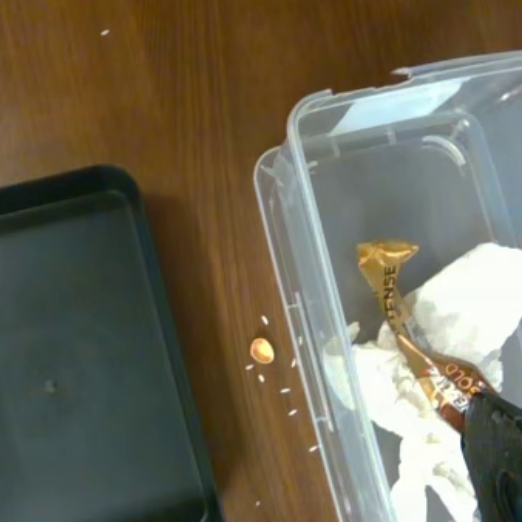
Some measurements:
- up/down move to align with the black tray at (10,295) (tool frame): down: 4.5 in
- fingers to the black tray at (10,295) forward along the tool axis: 9.0 in
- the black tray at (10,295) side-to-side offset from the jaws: left: 6.0 in
